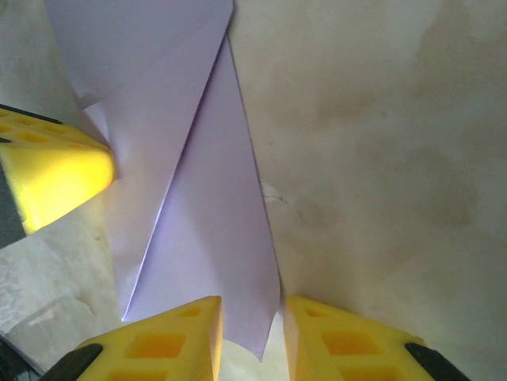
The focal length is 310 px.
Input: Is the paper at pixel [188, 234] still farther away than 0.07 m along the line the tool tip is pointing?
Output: No.
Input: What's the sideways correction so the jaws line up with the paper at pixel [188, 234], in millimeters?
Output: 25 mm left, approximately.
